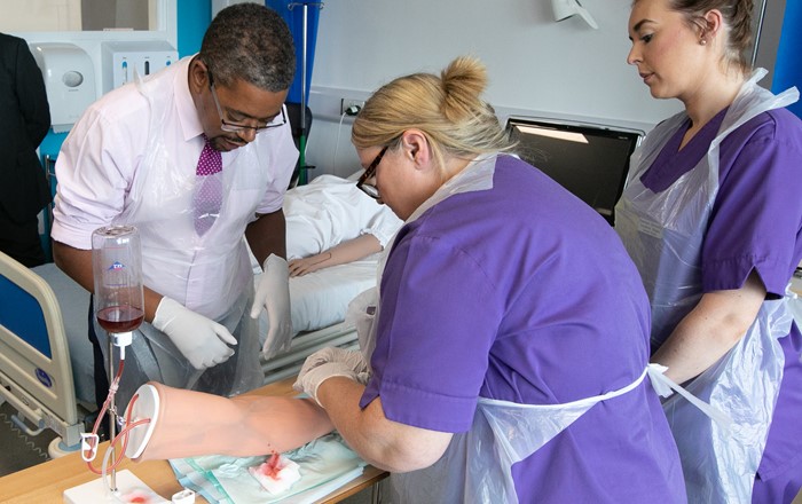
Query: Seen from the camera, which is farther off, the fluid bottle with red liquid at (118, 278) or the purple patterned tie at (207, 188)?
Result: Farther: the purple patterned tie
Query: Seen from the camera, which is farther off, the simulation arm model at (219, 423) or the spot at pixel (159, 369)?
Result: Farther: the spot at pixel (159, 369)
Query: Seen from the camera, which is farther off, the white latex glove at (275, 305) or the spot at pixel (456, 256)?
Result: Farther: the white latex glove at (275, 305)
Query: Seen from the camera, which is farther off, the black-framed glasses at (243, 126) or the spot at pixel (52, 348)?
Result: Farther: the spot at pixel (52, 348)
Query: how far the simulation arm model at (219, 423) from the white latex glove at (275, 305)
I need it in meters. No need to be exact.
Result: I get 0.6 m.
Query: What's the distance from my viewpoint to the spot at pixel (471, 80) (meters)? No need to be exact.
Result: It's about 1.9 m away.
